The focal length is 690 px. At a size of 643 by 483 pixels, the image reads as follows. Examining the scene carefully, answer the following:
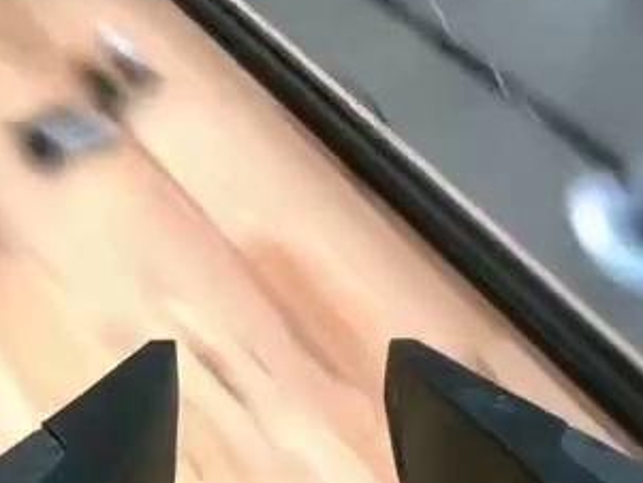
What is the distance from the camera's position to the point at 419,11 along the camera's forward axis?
6.957 feet

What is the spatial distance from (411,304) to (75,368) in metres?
0.17

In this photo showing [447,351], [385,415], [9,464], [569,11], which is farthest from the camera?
[569,11]

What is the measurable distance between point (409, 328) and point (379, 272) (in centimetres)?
3.5

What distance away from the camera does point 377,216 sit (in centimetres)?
40.1

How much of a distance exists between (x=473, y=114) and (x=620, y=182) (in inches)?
15.06

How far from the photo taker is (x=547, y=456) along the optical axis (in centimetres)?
7.1

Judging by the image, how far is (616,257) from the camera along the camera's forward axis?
1627 mm

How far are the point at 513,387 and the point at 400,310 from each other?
0.211 feet

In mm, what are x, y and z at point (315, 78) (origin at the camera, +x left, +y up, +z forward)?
(6, 103, 442)

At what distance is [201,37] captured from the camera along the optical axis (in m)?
0.47

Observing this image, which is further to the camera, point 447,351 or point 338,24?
point 338,24

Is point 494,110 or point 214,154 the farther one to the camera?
point 494,110

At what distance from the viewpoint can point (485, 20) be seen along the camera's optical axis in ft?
7.08

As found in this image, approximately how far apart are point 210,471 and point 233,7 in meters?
0.32

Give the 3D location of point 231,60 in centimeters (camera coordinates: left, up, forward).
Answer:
(6.1, 12.0, 46.0)

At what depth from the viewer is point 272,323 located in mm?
343

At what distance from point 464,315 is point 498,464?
0.30 m

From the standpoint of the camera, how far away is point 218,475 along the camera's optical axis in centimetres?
29.0

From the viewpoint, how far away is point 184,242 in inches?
14.21

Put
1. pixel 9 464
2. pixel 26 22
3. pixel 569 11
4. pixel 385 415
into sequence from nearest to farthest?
pixel 9 464, pixel 385 415, pixel 26 22, pixel 569 11

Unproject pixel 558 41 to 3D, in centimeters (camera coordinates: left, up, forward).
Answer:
(-68.3, 58.7, 216.9)

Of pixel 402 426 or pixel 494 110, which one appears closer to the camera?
pixel 402 426
